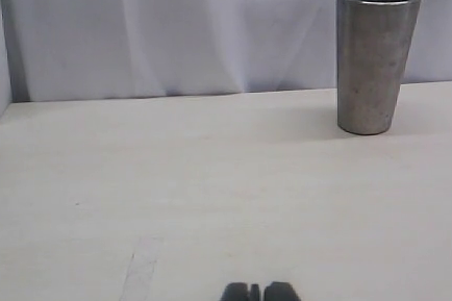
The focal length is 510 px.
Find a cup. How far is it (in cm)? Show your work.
Pixel: (375, 55)
Edges: (335, 58), (407, 58)
Size in the image = 407 − 335 = 72 px
Physical size ≈ 7.2 cm
Distance from the camera = focal length × physical size / size in the image = 510 × 7.2 / 72 = 51.0 cm
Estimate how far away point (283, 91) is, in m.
0.674
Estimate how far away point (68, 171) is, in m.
0.505
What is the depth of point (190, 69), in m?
0.641
